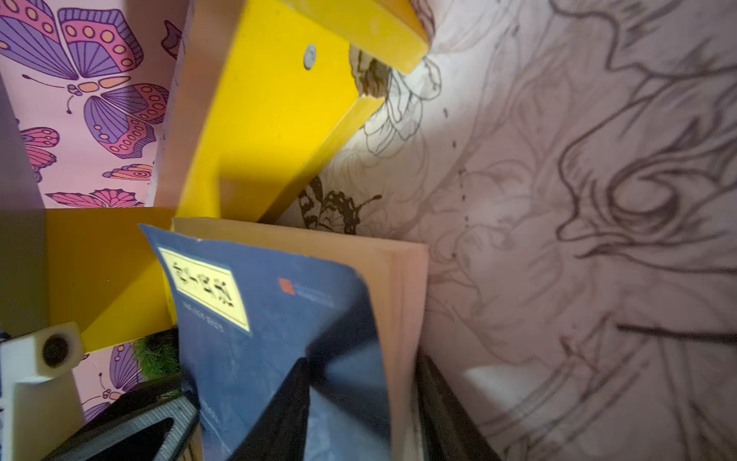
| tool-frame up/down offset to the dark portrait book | 0.025m up |
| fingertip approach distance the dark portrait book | 0.008m |
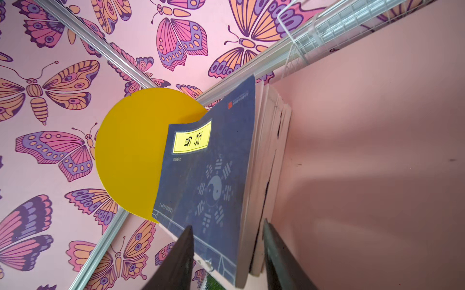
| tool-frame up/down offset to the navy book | 0.007m up |
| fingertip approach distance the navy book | 0.081m |
